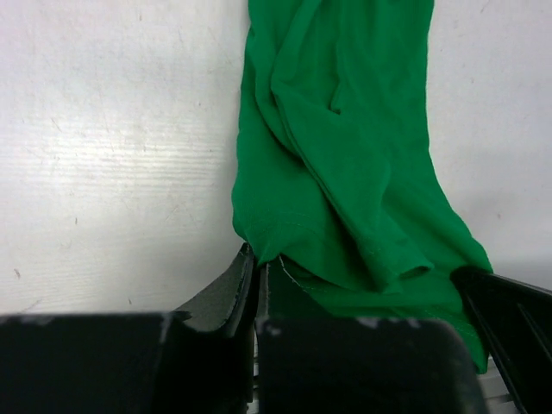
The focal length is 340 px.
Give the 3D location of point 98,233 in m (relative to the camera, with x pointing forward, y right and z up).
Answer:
(0.232, -0.121, -0.015)

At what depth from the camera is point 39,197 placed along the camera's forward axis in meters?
0.222

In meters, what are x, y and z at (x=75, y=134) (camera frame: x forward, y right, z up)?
(0.228, -0.135, 0.052)

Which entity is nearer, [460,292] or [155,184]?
[460,292]

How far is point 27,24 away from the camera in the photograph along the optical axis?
0.220 m

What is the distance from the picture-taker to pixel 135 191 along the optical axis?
238mm

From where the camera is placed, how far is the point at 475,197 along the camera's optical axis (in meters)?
0.317

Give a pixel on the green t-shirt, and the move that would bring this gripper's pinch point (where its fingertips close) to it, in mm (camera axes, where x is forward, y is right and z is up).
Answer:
(345, 155), offset (71, 51, 53)

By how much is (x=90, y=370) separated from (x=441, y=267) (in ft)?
0.730

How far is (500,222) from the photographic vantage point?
12.81 inches

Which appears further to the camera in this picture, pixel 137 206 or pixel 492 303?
pixel 137 206

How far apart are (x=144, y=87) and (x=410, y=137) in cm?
20.8

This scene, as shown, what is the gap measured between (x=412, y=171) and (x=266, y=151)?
0.122 m

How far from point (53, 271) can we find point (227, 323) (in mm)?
211

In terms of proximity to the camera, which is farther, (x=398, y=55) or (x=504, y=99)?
(x=504, y=99)

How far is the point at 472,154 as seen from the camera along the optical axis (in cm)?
31.6

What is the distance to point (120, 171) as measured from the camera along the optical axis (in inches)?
9.27

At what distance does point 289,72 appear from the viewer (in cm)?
24.4
